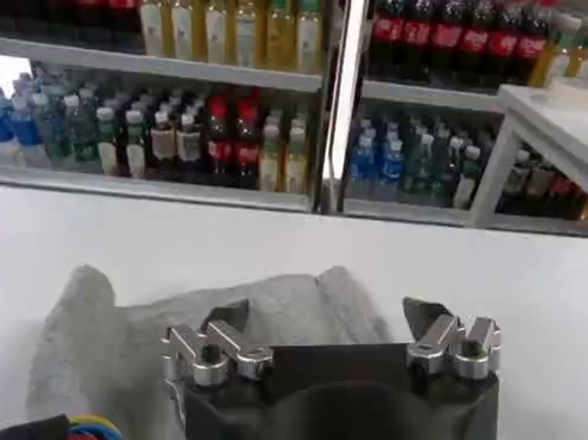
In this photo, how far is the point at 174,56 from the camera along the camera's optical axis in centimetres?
97.7

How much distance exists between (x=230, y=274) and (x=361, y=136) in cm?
89.1

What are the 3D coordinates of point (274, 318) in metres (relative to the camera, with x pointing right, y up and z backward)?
(-0.010, -0.054, -0.216)

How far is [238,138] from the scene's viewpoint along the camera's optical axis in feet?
3.520

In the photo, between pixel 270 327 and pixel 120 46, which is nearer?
pixel 270 327

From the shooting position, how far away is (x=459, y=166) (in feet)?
3.514

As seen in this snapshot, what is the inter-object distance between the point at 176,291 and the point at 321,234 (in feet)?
0.353

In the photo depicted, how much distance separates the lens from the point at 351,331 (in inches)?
8.33

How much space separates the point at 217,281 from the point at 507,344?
170 mm

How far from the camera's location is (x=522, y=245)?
0.977 feet

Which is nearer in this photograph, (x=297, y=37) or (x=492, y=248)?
(x=492, y=248)

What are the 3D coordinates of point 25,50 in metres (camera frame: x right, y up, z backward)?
(-0.621, 0.392, -0.959)

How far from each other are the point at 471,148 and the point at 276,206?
1.826ft

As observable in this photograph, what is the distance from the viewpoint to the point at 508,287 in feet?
0.836

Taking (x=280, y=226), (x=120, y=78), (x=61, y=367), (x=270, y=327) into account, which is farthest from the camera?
(x=120, y=78)

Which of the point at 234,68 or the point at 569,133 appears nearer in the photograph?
the point at 569,133

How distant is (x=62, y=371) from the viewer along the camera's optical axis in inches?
6.39

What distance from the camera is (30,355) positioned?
18.7cm

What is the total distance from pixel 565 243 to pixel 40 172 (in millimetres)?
1226

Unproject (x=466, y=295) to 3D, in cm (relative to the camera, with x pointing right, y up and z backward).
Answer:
(11.0, -4.8, -24.4)

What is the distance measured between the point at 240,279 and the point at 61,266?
104 mm

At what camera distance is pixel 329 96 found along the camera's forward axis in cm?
93.4

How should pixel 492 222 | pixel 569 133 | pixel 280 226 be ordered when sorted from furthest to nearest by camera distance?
1. pixel 492 222
2. pixel 569 133
3. pixel 280 226
